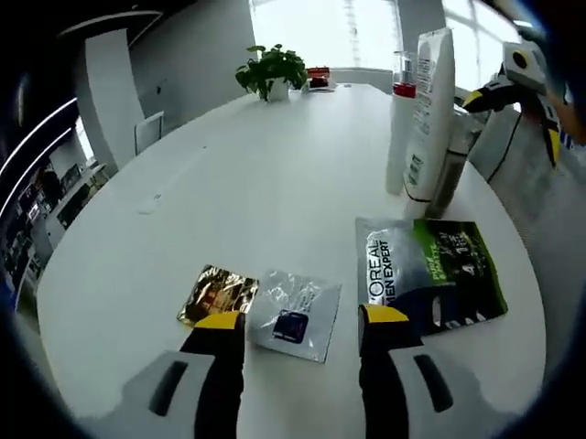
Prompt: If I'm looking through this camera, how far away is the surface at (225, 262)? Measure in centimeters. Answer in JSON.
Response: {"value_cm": 17}

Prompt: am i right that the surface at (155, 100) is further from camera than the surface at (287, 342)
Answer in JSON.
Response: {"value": true}

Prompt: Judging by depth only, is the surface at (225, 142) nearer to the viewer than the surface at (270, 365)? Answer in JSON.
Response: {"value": false}

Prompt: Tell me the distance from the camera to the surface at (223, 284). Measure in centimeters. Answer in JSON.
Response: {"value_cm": 15}

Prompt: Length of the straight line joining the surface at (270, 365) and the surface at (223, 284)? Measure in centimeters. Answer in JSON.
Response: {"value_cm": 8}

